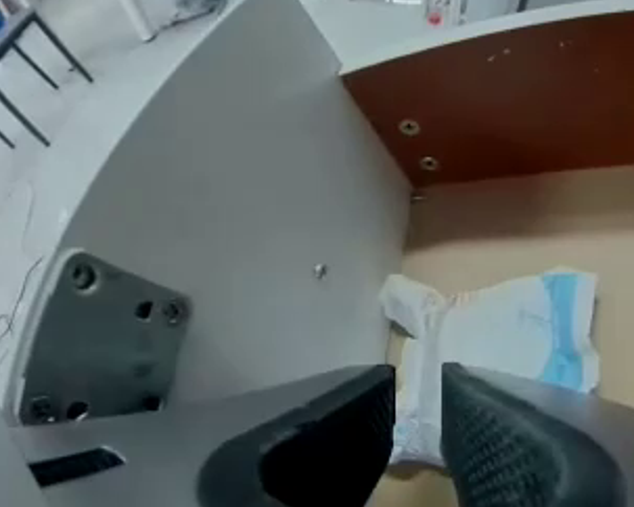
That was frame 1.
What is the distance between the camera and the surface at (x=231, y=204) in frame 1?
134 millimeters, roughly.

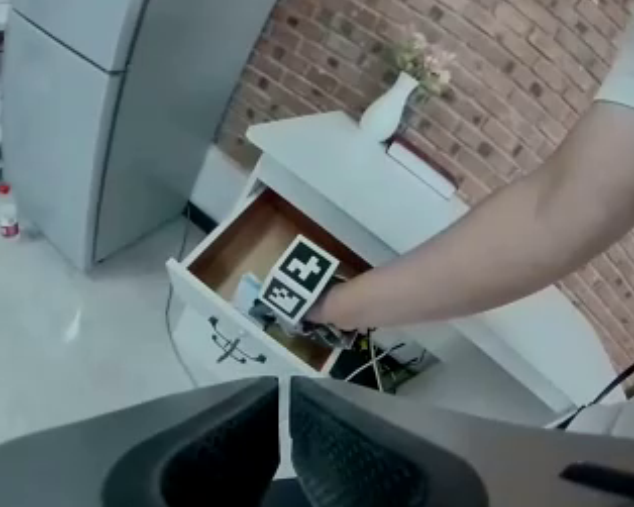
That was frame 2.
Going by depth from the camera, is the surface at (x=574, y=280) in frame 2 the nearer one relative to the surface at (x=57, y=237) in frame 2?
No

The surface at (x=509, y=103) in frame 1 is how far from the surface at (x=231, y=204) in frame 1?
Best guess: 146 millimeters.

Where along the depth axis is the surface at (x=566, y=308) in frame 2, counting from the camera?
897 millimeters or so.

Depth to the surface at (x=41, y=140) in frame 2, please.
600 millimeters or so.

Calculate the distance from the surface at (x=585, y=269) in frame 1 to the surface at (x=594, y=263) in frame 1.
My estimate is 8 millimeters.

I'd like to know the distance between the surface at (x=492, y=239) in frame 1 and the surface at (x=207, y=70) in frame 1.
Around 189 millimeters.

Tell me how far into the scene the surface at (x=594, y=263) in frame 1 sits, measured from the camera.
Looks like 142 millimeters.

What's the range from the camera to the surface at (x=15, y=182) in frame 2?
752 millimeters, roughly.

